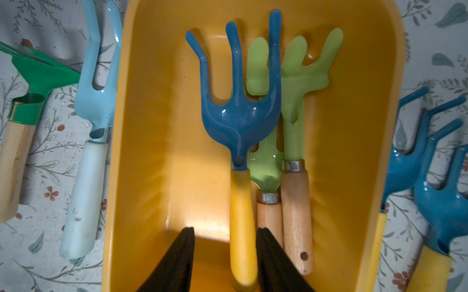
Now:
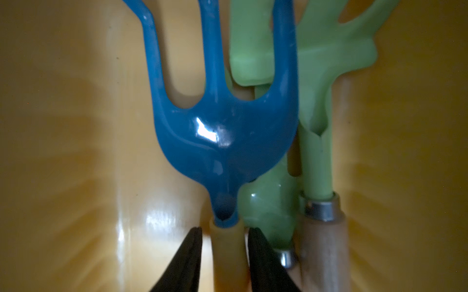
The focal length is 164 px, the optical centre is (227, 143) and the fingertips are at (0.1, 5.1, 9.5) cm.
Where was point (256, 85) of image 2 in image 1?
[259, 95]
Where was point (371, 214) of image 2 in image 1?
[325, 175]
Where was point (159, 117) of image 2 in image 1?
[204, 109]
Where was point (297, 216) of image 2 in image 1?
[280, 172]
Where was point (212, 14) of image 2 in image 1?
[238, 58]
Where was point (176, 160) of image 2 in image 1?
[212, 133]
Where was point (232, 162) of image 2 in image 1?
[244, 135]
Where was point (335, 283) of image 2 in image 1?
[299, 208]
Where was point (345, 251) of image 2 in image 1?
[305, 189]
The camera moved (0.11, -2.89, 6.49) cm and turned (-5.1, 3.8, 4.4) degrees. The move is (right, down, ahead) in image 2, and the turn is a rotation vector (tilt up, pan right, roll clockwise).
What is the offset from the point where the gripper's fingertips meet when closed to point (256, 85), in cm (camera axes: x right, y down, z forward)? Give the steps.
Same point in image 1: (259, 95)
Lens distortion: small, but non-square pixels can throw off triangulation
Depth ≈ 8.6 cm
Right of the camera = (x - centre x) × depth / focal length = (256 - 227) × 8.6 / 164 = 1.5 cm
Down from the camera = (y - centre y) × depth / focal length = (85 - 143) × 8.6 / 164 = -3.0 cm
From the fingertips = (right, down, depth) - fingertips = (1.5, -3.0, 8.6) - (0.1, 5.1, 9.5) = (1.4, -8.1, -0.9) cm
Between the fingers? no
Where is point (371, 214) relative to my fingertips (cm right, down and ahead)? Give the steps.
Same point in image 1: (325, 175)
Lens distortion: small
With the camera's turn undone = (325, 175) rotated by (5.1, -3.8, -4.4) degrees = (311, 152)
Shift in y = 152 - 214 = -62 px
Pixels from centre = 152 - 143 = 9 px
Depth = (focal length × move down - pixels from centre × move ahead) / shift = (164 × (-2.89) - 9 × 6.49) / (-62) = (-473.96 - 58.41) / (-62) = -532.37 / (-62) = 8.6 cm
Right of the camera ≈ 7.6 cm
Down from the camera ≈ 3.4 cm
From the fingertips = (right, down, depth) - fingertips = (7.6, 3.4, 8.6) - (0.1, 5.1, 9.5) = (7.5, -1.7, -0.9) cm
Between the fingers? no
